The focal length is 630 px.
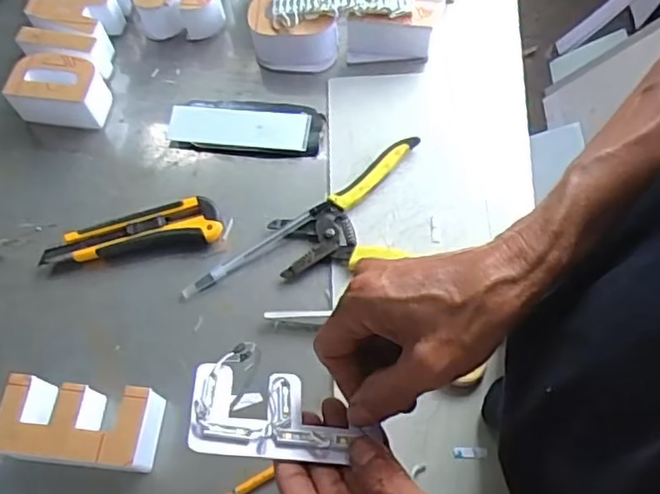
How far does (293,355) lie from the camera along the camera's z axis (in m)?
0.51

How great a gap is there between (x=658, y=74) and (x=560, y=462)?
0.22 meters

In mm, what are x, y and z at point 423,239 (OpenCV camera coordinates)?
(81, -6, 547)

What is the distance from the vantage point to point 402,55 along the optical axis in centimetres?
63.4

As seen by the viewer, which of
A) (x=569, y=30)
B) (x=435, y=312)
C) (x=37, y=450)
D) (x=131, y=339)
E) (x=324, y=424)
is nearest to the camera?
(x=435, y=312)

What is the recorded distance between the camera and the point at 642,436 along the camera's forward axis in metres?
0.27

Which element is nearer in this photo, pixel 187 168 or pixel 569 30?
pixel 187 168

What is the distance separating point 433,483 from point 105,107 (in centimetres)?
46.5

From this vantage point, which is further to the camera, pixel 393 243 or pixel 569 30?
pixel 569 30

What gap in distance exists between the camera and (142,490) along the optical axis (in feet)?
1.56

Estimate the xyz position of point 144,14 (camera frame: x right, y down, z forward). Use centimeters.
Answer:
(-19.3, -24.2, 65.4)

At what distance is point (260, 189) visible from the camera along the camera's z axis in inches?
22.94

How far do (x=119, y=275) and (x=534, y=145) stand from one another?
113.8 centimetres

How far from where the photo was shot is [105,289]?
0.55 m

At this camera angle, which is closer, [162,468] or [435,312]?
[435,312]

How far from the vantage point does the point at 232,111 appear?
611 mm

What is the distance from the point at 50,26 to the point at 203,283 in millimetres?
314

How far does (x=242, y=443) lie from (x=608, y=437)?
183 mm

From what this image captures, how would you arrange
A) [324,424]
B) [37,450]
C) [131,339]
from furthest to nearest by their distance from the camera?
[131,339]
[37,450]
[324,424]

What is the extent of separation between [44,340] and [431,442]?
0.32 metres

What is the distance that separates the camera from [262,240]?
0.55 metres

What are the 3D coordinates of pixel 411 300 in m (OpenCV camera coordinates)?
(0.041, 0.027, 0.317)

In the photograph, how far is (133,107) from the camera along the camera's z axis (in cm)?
63.7
